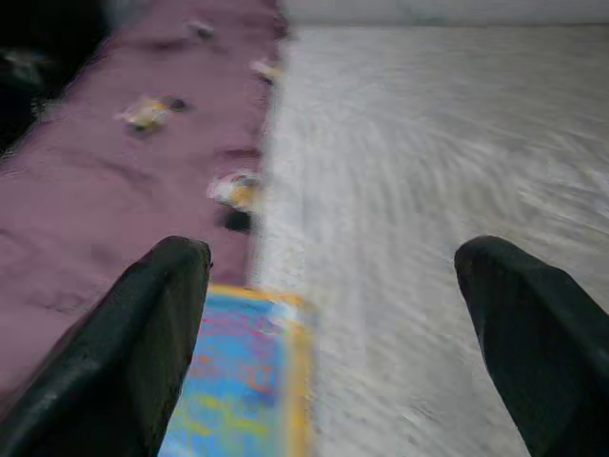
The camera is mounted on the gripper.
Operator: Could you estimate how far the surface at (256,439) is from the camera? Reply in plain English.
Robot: It's 31.8 cm away.
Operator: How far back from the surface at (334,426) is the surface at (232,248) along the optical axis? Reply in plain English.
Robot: Just about 13.5 cm.
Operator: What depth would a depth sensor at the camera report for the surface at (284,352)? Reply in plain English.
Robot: Its depth is about 37.6 cm.
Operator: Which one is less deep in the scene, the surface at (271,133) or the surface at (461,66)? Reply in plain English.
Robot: The surface at (271,133) is in front.
